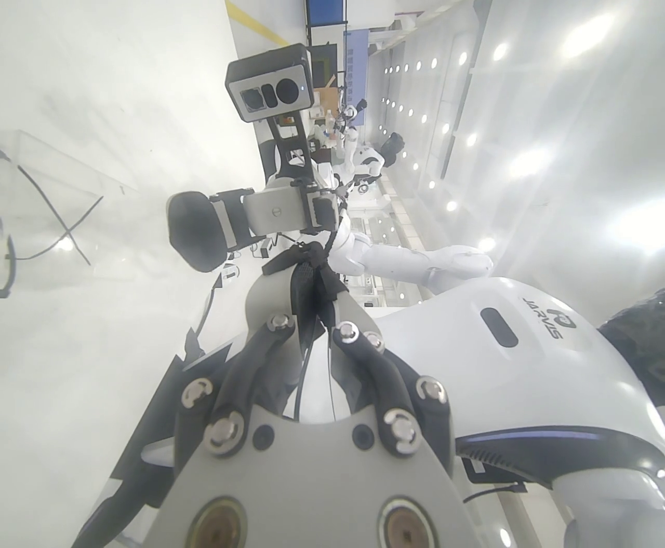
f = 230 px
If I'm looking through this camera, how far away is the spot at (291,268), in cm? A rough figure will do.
It's 12 cm away.
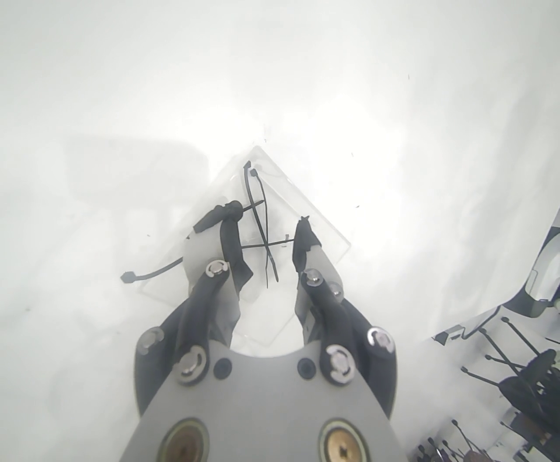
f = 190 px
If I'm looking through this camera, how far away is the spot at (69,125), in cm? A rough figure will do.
It's 10 cm away.
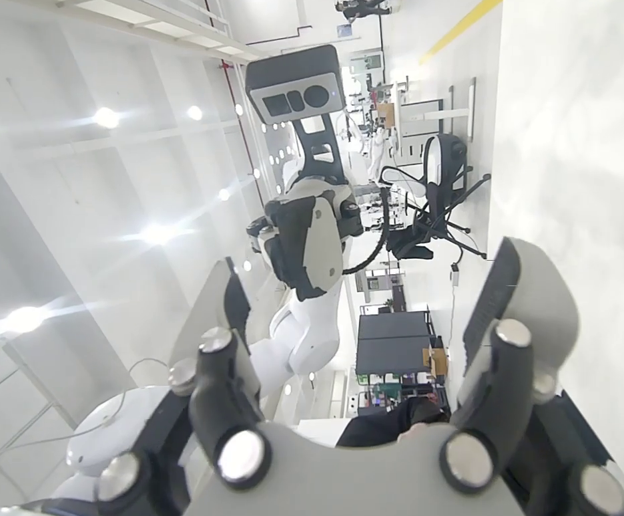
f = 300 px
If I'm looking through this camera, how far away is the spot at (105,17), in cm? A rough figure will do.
It's 466 cm away.
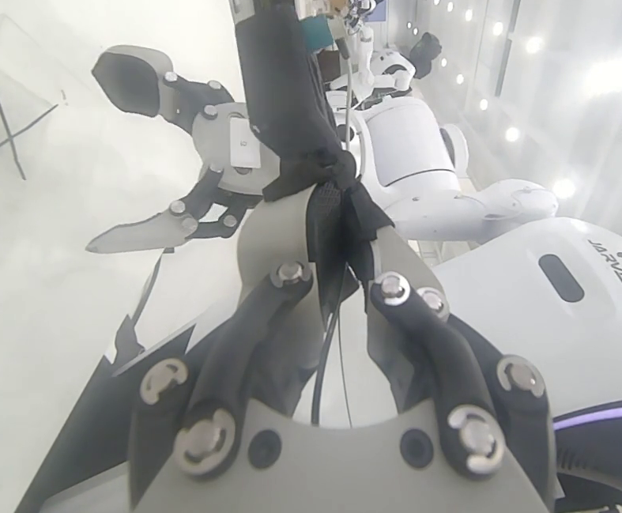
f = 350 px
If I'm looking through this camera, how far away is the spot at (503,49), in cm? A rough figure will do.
It's 471 cm away.
